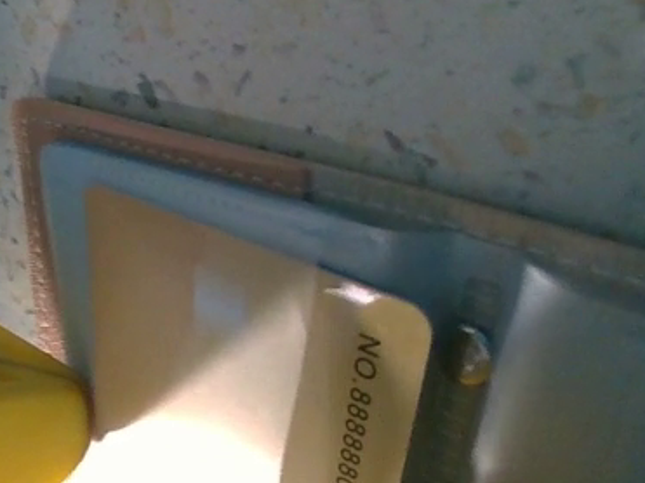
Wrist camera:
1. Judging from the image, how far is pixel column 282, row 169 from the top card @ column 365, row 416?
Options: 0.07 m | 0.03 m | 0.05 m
0.03 m
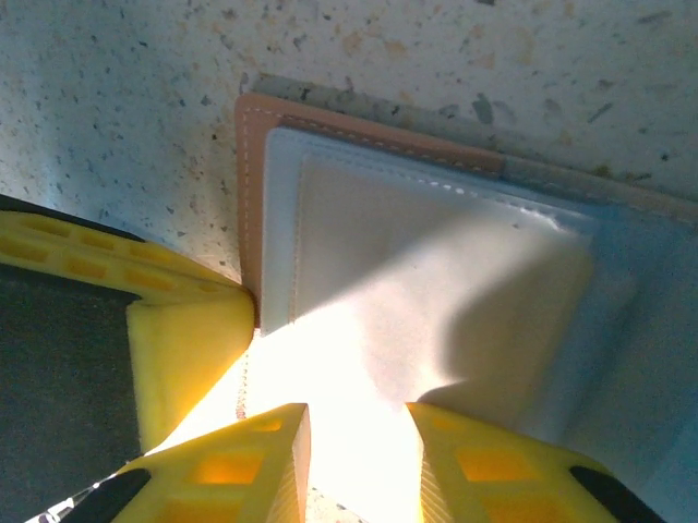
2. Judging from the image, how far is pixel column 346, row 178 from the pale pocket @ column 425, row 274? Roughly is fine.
0.02 m
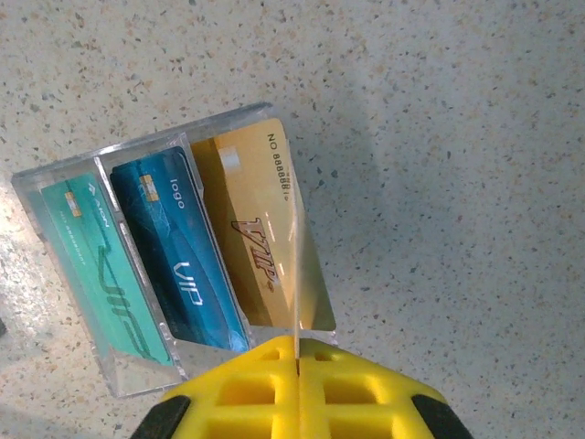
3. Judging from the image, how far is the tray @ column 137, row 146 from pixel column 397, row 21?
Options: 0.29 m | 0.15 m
0.15 m
